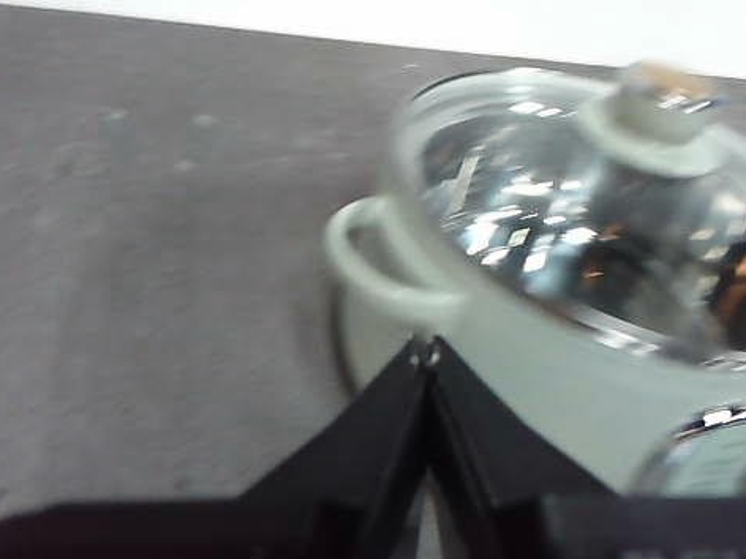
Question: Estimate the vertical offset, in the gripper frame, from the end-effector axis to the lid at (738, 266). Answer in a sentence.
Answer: Move 9.6 cm down.

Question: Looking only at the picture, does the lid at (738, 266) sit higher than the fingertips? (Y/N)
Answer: Y.

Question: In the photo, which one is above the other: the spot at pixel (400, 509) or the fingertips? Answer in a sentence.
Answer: In the photo, the fingertips are above the spot at pixel (400, 509).

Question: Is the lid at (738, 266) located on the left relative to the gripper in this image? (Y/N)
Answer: N

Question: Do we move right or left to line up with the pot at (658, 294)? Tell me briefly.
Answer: From what I can see, right.

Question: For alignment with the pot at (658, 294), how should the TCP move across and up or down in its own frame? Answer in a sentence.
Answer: Move 14.0 cm right and 12.4 cm down.

